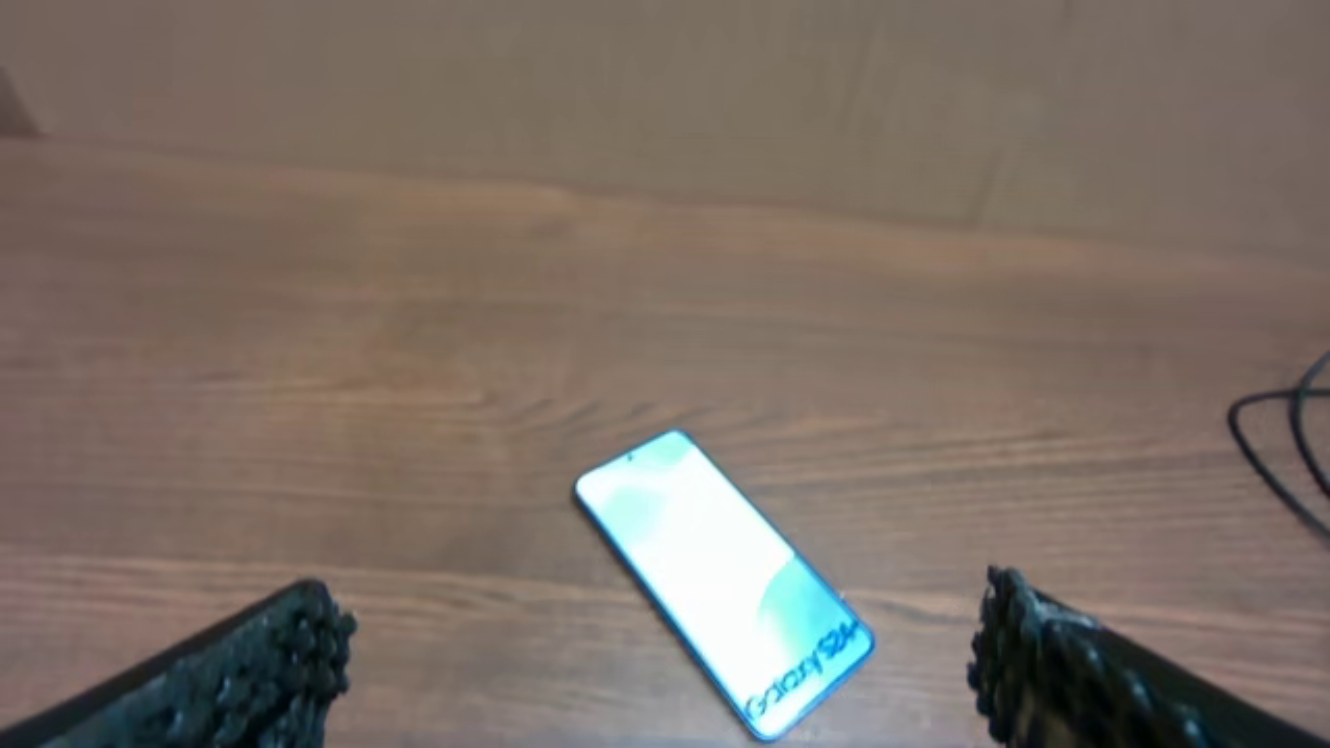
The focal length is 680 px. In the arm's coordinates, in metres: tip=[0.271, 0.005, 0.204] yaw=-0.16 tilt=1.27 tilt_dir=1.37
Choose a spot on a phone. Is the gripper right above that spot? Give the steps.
Phone: pixel (778, 640)
Where the gripper would land: below the picture
Gap right in the picture: about 0.079 m
Gap up in the picture: about 0.096 m
Picture right, in the arm's axes = (cos(yaw), sin(yaw)) = (cos(-0.16), sin(-0.16)) = (0.987, -0.159)
Picture up, in the arm's axes = (-sin(yaw), cos(yaw)) = (0.159, 0.987)
Move = gap right * picture right + gap up * picture up = 0.079 * (0.987, -0.159) + 0.096 * (0.159, 0.987) = (0.093, 0.082) m
Goal = tip + move = (0.271, 0.005) + (0.093, 0.082) = (0.364, 0.087) m
Length of the move = sqrt(0.093^2 + 0.082^2) = 0.124 m
Lined up (within 0.02 m)? 0.124 >= 0.02, so no
